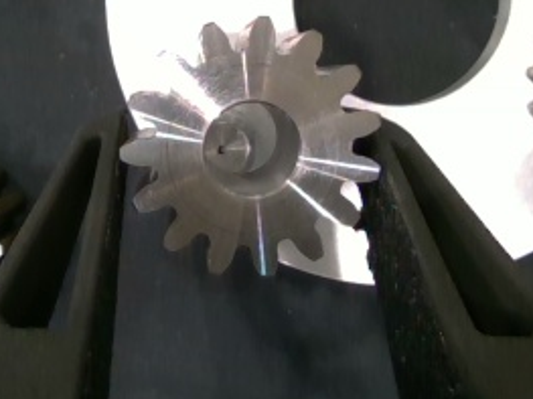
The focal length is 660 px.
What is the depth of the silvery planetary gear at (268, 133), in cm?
10.7
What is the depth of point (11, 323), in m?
0.080
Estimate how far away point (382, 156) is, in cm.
10.4
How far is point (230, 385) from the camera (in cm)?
17.2
